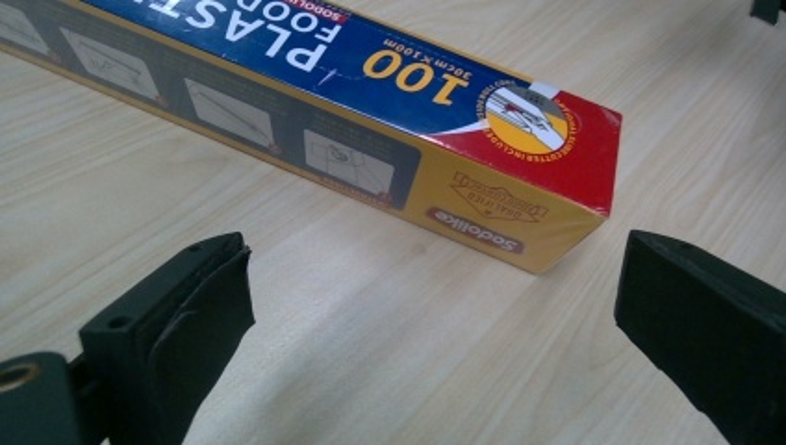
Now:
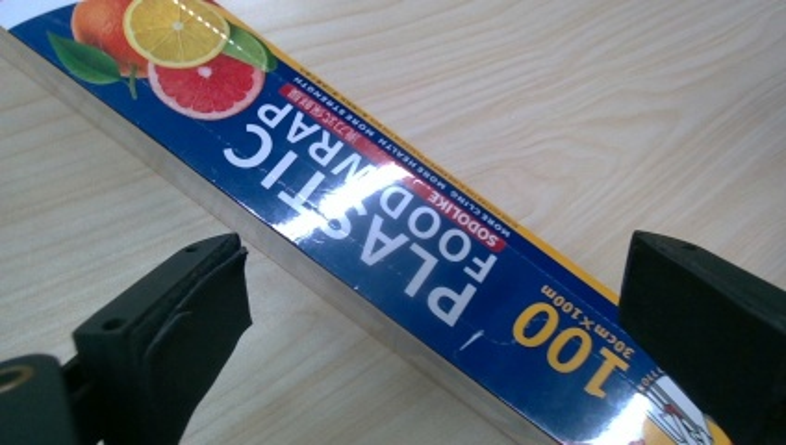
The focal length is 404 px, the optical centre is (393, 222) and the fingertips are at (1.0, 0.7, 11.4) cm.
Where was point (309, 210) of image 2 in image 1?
[176, 11]
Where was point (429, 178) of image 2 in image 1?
out of view
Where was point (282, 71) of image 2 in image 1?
out of view
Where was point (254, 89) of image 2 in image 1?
out of view
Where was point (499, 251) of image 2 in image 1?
[343, 22]
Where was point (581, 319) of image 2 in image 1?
[421, 58]
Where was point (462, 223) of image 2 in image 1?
[308, 8]
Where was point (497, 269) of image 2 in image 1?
[343, 33]
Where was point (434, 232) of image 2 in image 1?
[286, 16]
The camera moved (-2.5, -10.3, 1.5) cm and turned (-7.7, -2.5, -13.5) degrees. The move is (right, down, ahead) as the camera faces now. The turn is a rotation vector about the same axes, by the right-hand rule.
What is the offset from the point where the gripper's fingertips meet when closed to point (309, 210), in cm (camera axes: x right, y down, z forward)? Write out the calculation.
Match in image 1: (176, 11)
Lens distortion: small
Corrected for the turn = (176, 11) rotated by (7.7, 2.5, 13.5) degrees = (244, -106)
Disparity in y = -106 - 210 = -316 px
Pixels from centre = -106 - 222 = -328 px
Depth = (focal length · move down - pixels from centre · move ahead) / disparity = (404 · (-10.3) - (-328) · 1.5) / (-316) = (-4161.2 - (-492)) / (-316) = -3669.2 / (-316) = 11.6 cm
Right of the camera = (x - centre x) · depth / focal length = (309 - 393) · 11.6 / 404 = -2.4 cm
Down from the camera = (y - centre y) · depth / focal length = (210 - 222) · 11.6 / 404 = -0.3 cm
From the fingertips = (right, down, depth) - fingertips = (-2.4, -0.3, 11.6) - (1.0, 0.7, 11.4) = (-3.4, -1.0, 0.2) cm
If I closed now, would that point be between the fingertips? maybe
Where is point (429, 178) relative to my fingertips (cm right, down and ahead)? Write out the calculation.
Match in image 1: out of view, so can't triangulate
Depth by eye ≈ 12.5 cm
Right of the camera = (x - centre x) · depth / focal length = (429 - 393) · 12.5 / 404 = 1.1 cm
Down from the camera = (y - centre y) · depth / focal length = (178 - 222) · 12.5 / 404 = -1.4 cm
From the fingertips = (right, down, depth) - fingertips = (1.1, -1.4, 12.5) - (1.0, 0.7, 11.4) = (0.1, -2.1, 1.1) cm
If I closed now, would that point be between the fingertips? no
